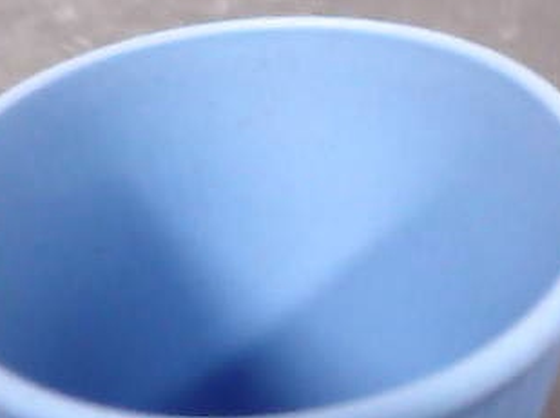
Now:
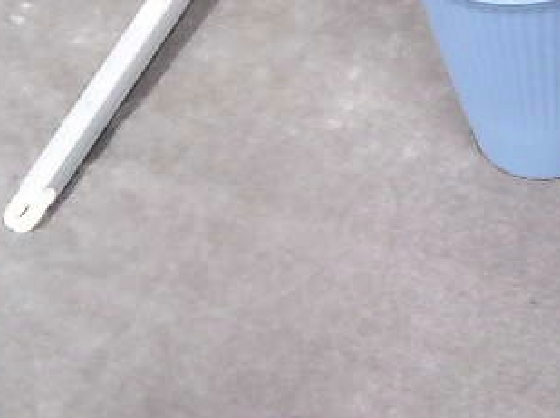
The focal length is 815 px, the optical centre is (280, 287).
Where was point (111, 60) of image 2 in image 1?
out of view
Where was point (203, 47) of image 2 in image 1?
hidden
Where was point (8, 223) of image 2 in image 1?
out of view
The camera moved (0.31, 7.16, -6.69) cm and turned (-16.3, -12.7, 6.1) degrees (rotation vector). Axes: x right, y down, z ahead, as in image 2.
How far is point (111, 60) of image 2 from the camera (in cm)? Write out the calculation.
Match in image 1: out of view, so can't triangulate
Depth by eye ≈ 39.3 cm
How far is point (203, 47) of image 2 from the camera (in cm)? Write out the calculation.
Match in image 1: hidden, so can't triangulate
Depth by eye ≈ 40.3 cm
